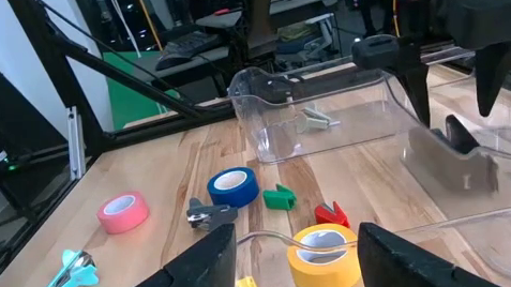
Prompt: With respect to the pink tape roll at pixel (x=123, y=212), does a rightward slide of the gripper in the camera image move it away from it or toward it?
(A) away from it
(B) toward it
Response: A

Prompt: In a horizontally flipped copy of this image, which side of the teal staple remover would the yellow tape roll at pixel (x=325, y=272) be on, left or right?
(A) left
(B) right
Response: A

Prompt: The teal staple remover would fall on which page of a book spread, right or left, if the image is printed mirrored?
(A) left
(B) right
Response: B

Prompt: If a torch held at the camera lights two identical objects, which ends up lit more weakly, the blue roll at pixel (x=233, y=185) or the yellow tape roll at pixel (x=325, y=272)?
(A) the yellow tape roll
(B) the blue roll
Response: B

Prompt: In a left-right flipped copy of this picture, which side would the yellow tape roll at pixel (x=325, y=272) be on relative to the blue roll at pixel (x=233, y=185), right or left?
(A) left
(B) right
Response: A

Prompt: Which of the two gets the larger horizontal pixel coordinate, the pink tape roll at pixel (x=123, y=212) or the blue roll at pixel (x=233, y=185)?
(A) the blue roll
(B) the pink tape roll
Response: A

